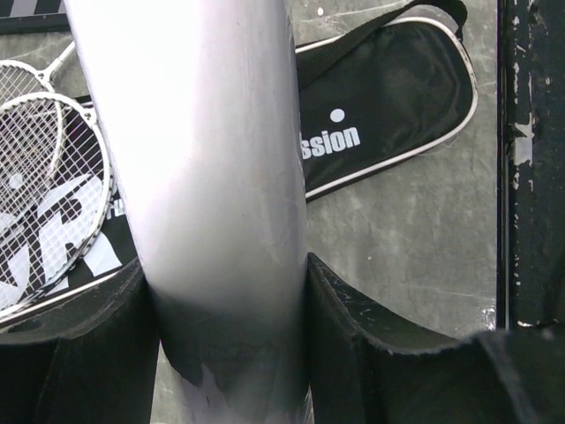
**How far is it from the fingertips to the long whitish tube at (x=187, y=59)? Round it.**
Around 0.08 m.

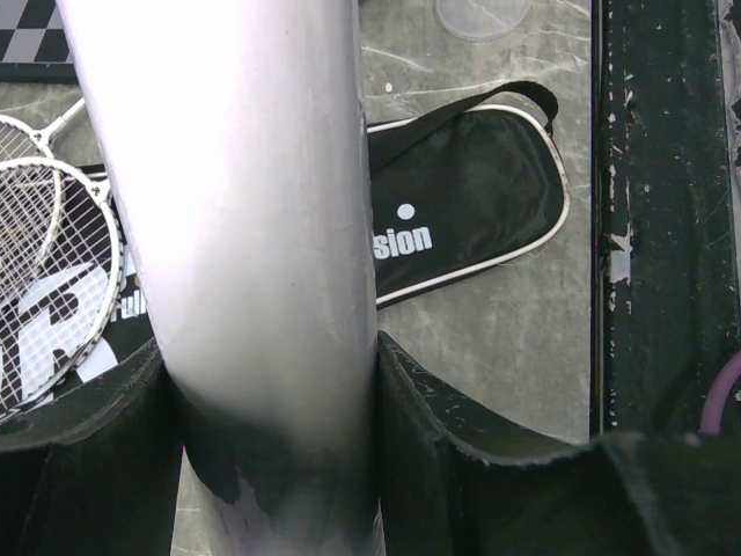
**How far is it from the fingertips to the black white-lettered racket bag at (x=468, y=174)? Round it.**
Around 0.21 m.

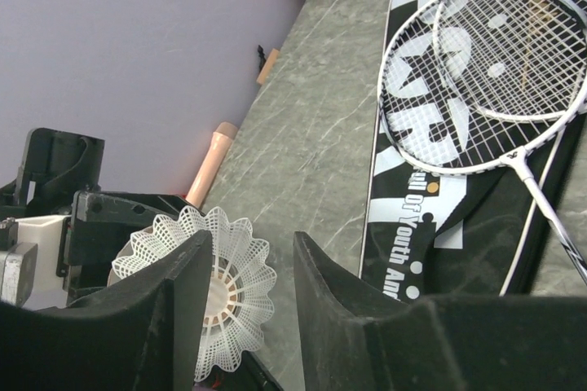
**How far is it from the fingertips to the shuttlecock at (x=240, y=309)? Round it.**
Around 0.06 m.

